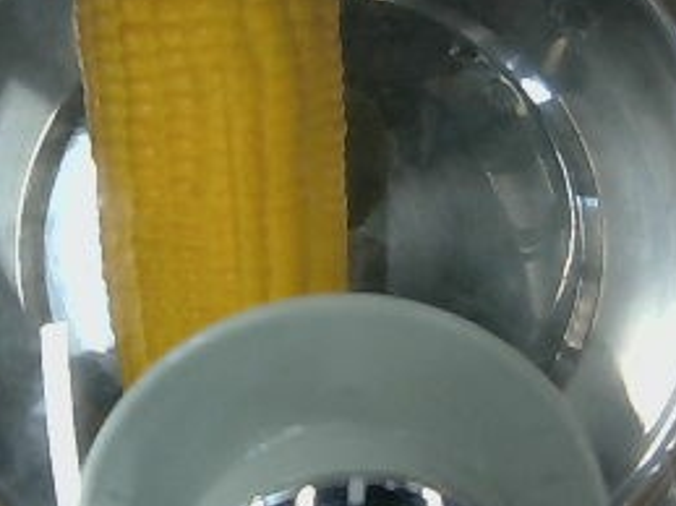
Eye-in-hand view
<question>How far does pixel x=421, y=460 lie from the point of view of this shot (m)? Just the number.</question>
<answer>0.150</answer>
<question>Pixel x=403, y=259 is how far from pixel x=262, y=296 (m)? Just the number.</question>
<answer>0.071</answer>
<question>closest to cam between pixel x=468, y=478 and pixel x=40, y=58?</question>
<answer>pixel x=468, y=478</answer>
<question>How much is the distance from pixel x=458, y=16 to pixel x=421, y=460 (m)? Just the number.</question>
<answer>0.143</answer>
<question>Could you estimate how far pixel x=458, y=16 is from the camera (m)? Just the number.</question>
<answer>0.269</answer>
